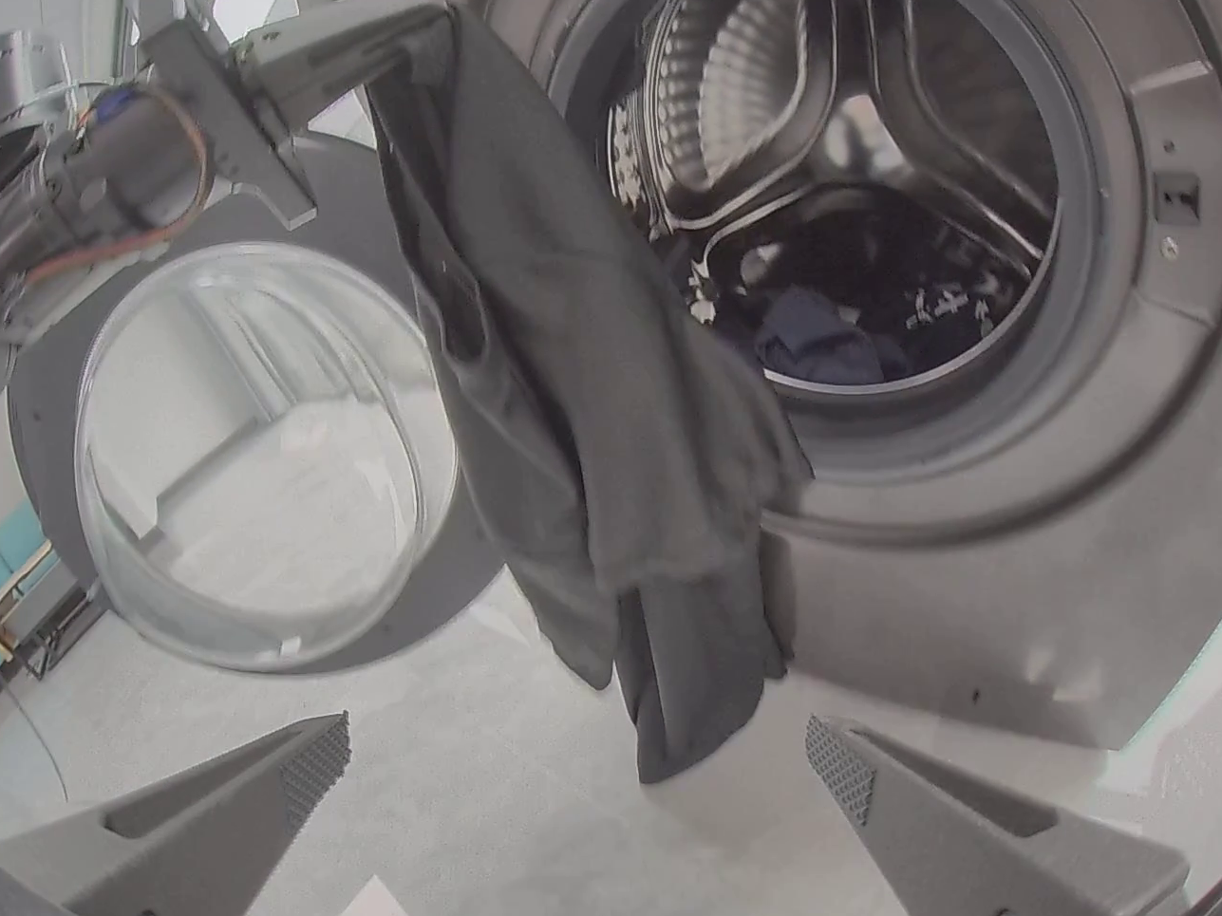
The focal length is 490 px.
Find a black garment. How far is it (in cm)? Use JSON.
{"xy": [625, 450], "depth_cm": 21.1}
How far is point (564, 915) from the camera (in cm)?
38.3
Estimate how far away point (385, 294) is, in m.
0.322
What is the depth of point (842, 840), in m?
0.339
